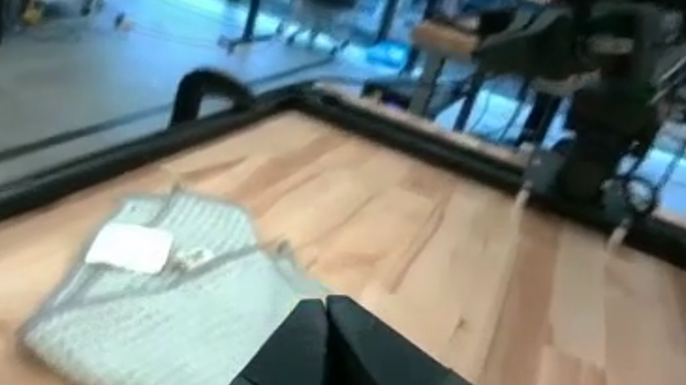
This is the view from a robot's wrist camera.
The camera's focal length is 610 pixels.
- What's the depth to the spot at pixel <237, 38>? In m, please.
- 5.21 m
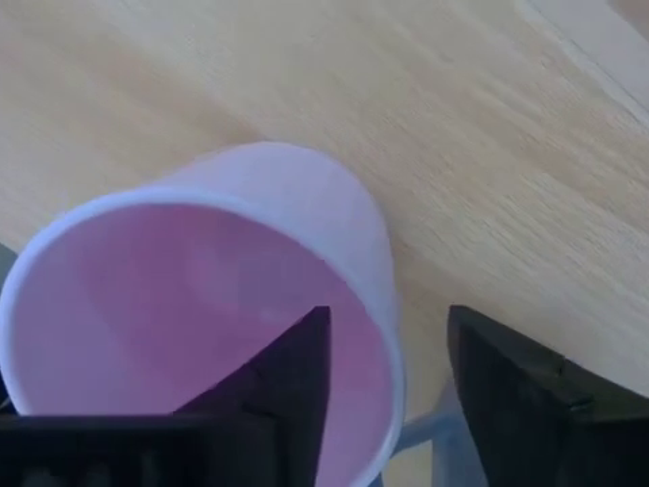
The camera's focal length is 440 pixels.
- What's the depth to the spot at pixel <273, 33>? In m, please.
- 0.15 m
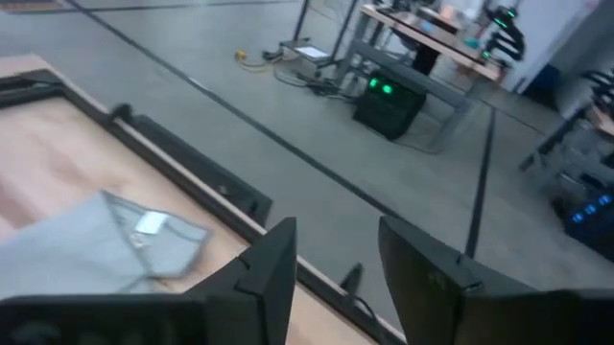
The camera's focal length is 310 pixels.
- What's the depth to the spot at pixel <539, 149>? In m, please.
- 3.27 m
